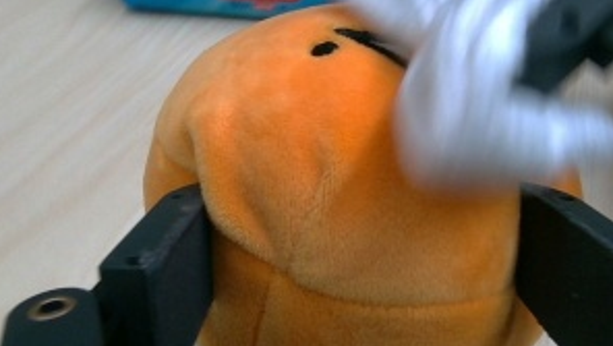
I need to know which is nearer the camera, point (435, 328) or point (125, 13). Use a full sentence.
From the camera's viewpoint, the closer of point (435, 328) and point (125, 13) is point (435, 328).

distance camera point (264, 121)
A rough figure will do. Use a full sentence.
From the look of it, point (264, 121) is 9 cm from the camera.

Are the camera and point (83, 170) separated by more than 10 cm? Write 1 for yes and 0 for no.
1

